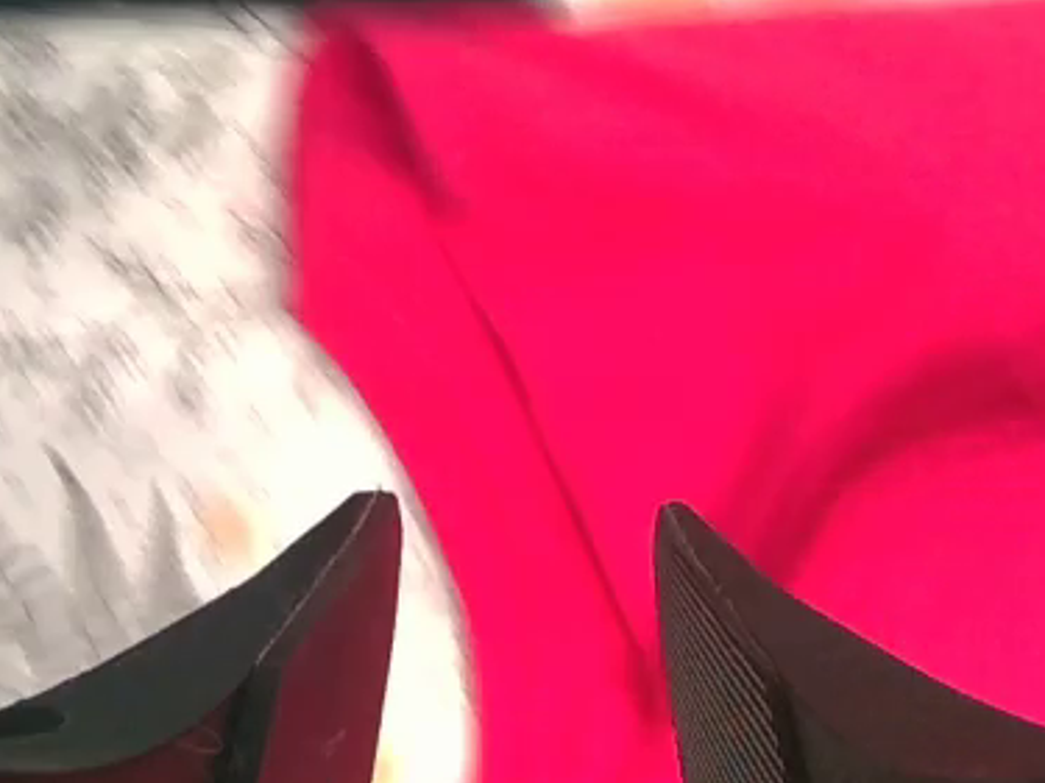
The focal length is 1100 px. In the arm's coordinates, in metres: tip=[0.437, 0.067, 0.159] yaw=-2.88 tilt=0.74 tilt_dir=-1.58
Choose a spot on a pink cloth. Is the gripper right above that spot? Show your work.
Pink cloth: at (1024, 319)
Spot straight below the gripper: (398, 367)
Gap right in the picture: about 0.181 m
Gap up in the picture: about 0.010 m
Picture right, in the arm's axes = (cos(yaw), sin(yaw)) = (cos(-2.88), sin(-2.88)) = (-0.966, -0.259)
Picture up, in the arm's axes = (-sin(yaw), cos(yaw)) = (0.259, -0.966)
Move = gap right * picture right + gap up * picture up = 0.181 * (-0.966, -0.259) + 0.010 * (0.259, -0.966) = (-0.172, -0.057) m
New position = tip + move = (0.437, 0.067) + (-0.172, -0.057) = (0.265, 0.010) m
Distance to move = sqrt((-0.172)^2 + (-0.057)^2) = 0.181 m
Lined up (within 0.02 m)? 0.181 >= 0.02, so no
